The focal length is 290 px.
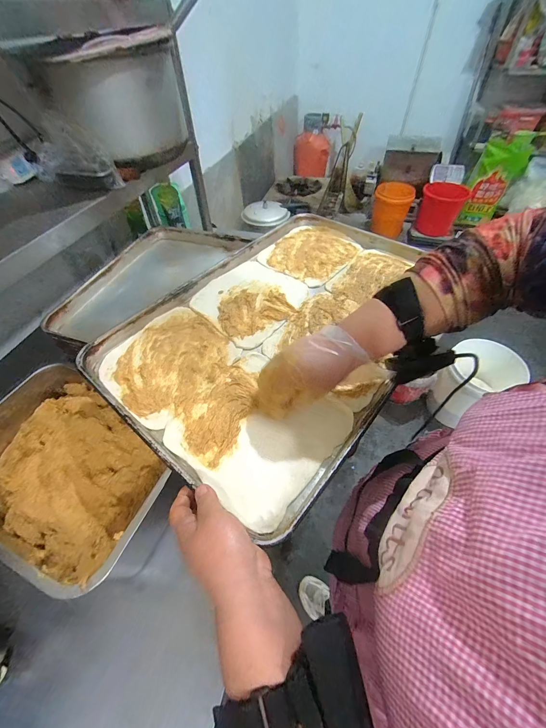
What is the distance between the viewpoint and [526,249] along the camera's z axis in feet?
0.86

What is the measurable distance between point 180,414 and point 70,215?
1.764ft

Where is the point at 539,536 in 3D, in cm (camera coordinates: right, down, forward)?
(14.5, 9.4, 15.8)

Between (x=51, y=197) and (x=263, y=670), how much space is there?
100.7cm

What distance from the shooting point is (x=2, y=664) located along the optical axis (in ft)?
1.27

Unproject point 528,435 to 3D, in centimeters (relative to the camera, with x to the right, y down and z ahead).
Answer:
(18.2, 5.1, 20.7)

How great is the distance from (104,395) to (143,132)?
662 millimetres

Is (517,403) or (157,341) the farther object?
(157,341)

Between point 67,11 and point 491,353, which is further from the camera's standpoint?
point 491,353

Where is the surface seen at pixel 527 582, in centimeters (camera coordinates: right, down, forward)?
(13.2, 11.3, 15.1)

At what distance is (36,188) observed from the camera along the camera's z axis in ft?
2.38

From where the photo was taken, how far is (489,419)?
0.24m

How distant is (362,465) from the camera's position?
135.3 centimetres

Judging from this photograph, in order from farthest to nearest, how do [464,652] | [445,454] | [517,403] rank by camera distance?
[445,454]
[517,403]
[464,652]

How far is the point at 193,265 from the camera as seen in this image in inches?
27.91

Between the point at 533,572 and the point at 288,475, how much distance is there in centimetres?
22.5

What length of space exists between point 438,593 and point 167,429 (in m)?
0.32

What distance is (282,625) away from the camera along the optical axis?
0.23 m

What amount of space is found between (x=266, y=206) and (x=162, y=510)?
170.3 cm

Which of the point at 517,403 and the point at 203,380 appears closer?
the point at 517,403

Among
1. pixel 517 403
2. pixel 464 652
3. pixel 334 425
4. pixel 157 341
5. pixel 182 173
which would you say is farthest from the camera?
pixel 182 173

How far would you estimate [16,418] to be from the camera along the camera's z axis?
52.1cm

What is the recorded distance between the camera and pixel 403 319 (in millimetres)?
309
